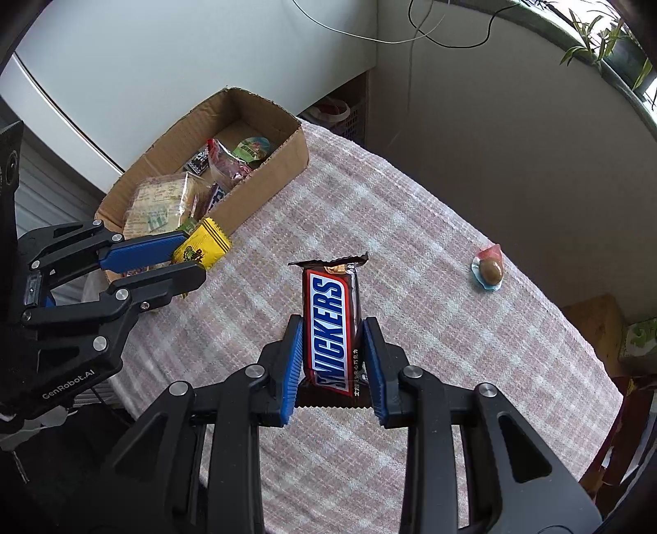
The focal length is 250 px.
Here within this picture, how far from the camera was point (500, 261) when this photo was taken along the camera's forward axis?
21.2cm

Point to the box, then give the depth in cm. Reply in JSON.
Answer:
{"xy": [263, 187], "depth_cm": 23.9}

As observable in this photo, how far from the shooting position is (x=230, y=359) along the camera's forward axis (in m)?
0.219

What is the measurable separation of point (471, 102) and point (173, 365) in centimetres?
69.8

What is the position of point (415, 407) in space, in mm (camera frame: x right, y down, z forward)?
(26, 45, 65)

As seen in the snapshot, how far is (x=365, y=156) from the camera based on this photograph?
0.276m

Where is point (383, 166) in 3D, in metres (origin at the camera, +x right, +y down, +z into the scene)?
(0.062, -0.107, 0.272)

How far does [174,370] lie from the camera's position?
0.713 feet

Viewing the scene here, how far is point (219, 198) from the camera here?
250 millimetres

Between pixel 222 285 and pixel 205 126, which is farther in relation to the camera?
pixel 205 126

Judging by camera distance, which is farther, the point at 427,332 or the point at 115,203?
the point at 115,203

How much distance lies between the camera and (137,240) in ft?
0.379

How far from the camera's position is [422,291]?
0.743 feet

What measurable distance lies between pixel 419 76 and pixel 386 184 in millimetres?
427

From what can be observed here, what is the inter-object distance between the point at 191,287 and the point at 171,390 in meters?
0.072

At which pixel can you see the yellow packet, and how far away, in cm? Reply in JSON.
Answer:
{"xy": [201, 248], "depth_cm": 12.9}

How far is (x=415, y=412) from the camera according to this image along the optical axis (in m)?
0.063

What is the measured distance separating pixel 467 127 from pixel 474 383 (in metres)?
0.552

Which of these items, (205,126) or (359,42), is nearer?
(205,126)
